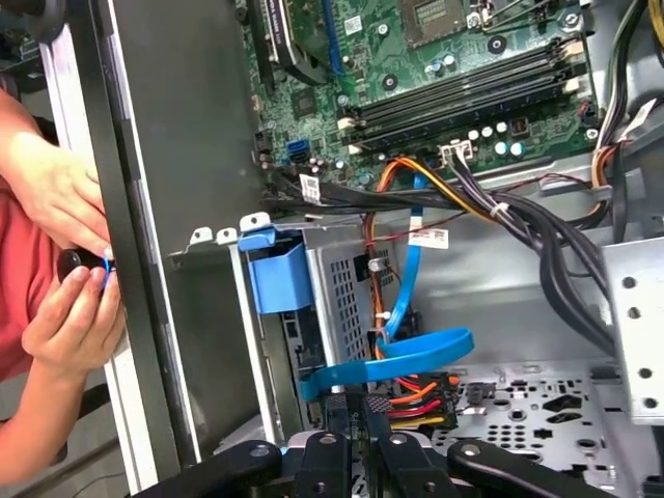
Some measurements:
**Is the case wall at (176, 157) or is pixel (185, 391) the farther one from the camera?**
case wall at (176, 157)

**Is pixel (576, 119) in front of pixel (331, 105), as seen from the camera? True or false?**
True

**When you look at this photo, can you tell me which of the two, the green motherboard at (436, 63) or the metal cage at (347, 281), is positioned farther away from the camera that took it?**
green motherboard

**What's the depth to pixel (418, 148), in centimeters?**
29.0

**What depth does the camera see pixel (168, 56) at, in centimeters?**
25.4

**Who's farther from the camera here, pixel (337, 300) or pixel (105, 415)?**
pixel (105, 415)

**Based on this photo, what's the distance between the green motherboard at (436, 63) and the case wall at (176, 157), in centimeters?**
18.5

